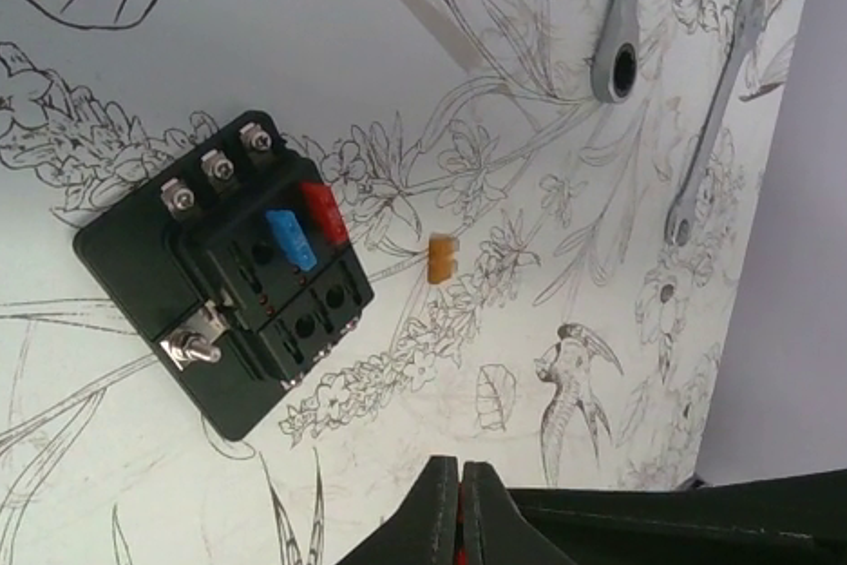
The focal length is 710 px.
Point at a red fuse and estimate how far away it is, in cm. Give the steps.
Location: (321, 203)
Edge pixels: (313, 184), (339, 244)
Size in the image = √((339 − 313)² + (244 − 184)²) = 65 px
Real size ≈ 1.9 cm
Depth = focal length × real size ÷ size in the image = 710 × 1.9 ÷ 65 = 20.8 cm
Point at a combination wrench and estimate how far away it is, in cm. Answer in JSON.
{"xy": [748, 13], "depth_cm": 49.2}
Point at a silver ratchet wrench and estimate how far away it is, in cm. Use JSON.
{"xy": [616, 58], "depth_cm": 35.3}
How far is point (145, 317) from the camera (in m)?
0.202
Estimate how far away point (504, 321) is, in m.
0.358
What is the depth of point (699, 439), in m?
0.694
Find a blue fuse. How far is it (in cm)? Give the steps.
Location: (281, 221)
Edge pixels: (276, 210), (306, 270)
Size in the image = √((306 − 276)² + (270 − 210)²) = 67 px
Real size ≈ 1.9 cm
Depth = focal length × real size ÷ size in the image = 710 × 1.9 ÷ 67 = 20.1 cm
